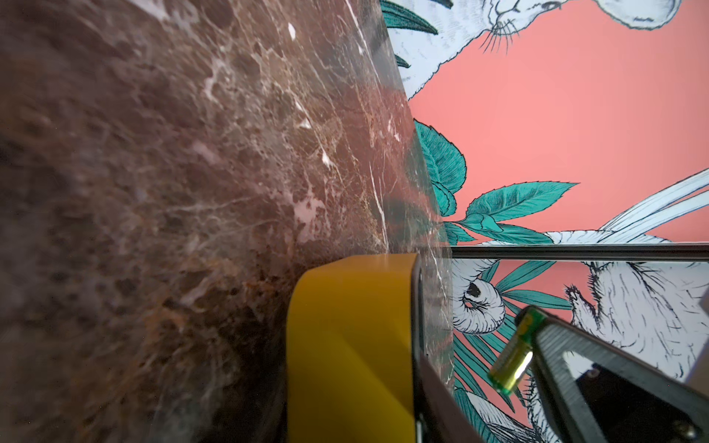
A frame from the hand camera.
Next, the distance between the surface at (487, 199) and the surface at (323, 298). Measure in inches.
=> Roughly 24.1 inches in a straight line.
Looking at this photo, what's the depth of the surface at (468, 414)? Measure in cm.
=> Estimated at 65.9 centimetres.
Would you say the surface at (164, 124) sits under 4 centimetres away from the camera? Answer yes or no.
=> no
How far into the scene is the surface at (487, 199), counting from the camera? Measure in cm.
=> 59.0 centimetres, roughly.
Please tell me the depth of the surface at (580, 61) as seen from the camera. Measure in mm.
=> 314 millimetres, roughly.
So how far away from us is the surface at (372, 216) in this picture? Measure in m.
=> The depth is 0.206 metres.
